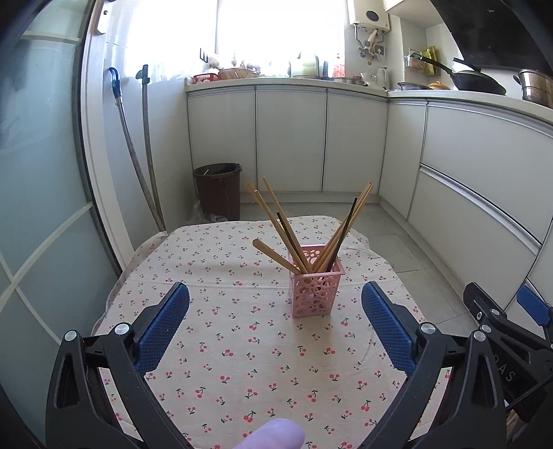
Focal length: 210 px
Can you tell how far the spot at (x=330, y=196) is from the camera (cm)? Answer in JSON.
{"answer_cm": 135.8}

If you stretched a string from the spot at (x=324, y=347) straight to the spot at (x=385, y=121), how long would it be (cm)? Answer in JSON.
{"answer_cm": 131.5}

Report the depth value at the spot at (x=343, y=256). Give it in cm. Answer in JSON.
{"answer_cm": 47.1}

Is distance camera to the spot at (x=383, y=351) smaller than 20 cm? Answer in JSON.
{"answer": false}

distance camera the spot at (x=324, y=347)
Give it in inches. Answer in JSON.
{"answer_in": 11.2}

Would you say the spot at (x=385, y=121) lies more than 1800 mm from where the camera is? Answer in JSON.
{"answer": false}

